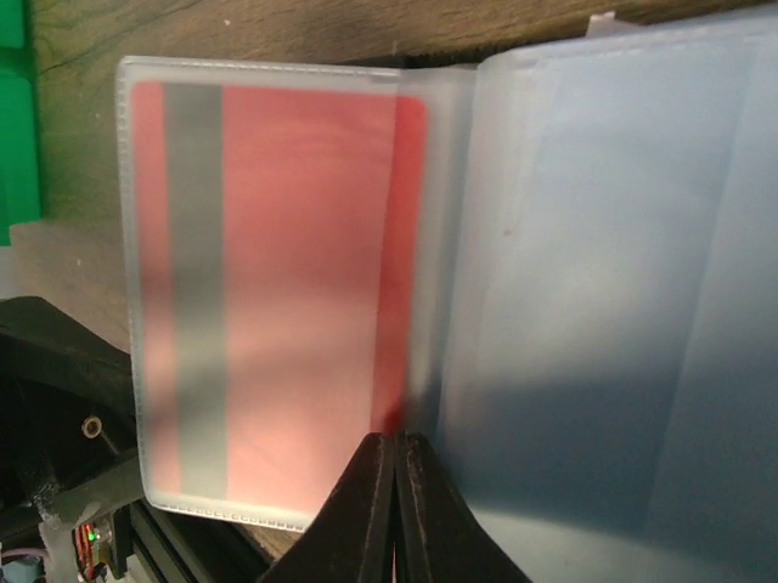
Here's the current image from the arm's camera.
Input: which way to nudge the arm for the reddish credit card, left or right
Output: left
Input: Robot, how far forward along the tool axis is the reddish credit card from your fingertips? I need it in centimeters. Leave out the unit.
Output: 1.1
